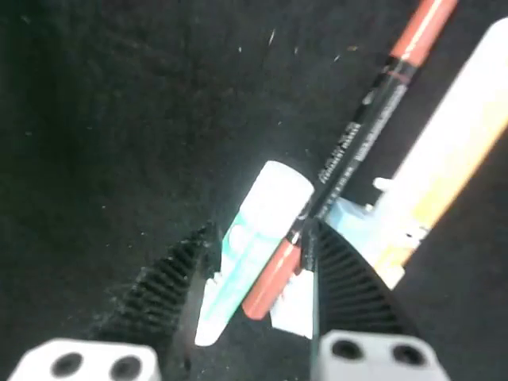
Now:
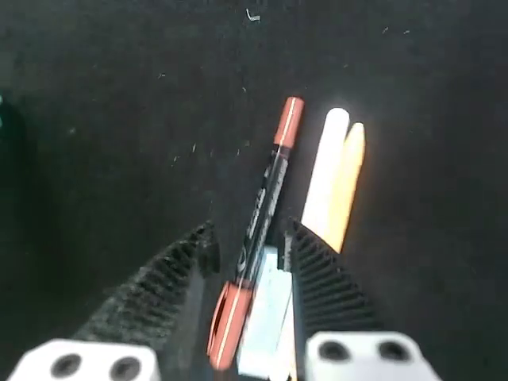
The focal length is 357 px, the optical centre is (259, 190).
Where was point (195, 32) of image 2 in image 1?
out of view
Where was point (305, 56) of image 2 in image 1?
out of view
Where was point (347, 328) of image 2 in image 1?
on the gripper
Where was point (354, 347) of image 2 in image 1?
on the gripper
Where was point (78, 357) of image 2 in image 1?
on the gripper
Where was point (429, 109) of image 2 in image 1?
out of view
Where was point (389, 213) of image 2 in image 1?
out of view
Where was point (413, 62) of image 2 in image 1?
out of view
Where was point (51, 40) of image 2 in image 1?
out of view
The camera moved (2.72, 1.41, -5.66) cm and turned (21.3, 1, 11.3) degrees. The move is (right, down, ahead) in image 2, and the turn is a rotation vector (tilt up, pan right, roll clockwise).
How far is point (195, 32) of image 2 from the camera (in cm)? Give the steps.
In image 1: out of view, so can't triangulate
Depth by eye ≈ 18.4 cm
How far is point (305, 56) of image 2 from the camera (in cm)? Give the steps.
In image 1: out of view, so can't triangulate
Depth by eye ≈ 18.7 cm
